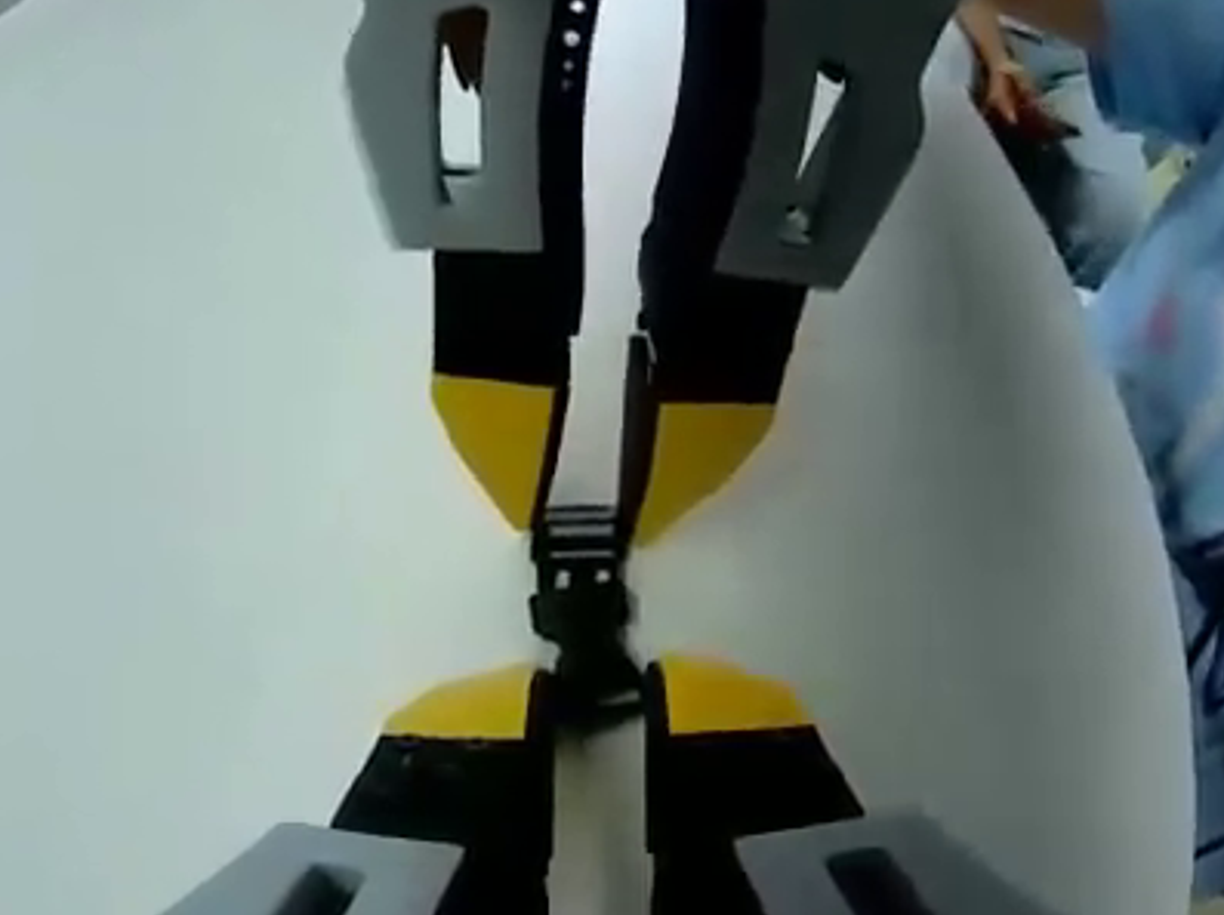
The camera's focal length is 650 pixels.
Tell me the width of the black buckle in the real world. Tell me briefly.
To grasp the black buckle, the gripper must open about 2.0 centimetres.
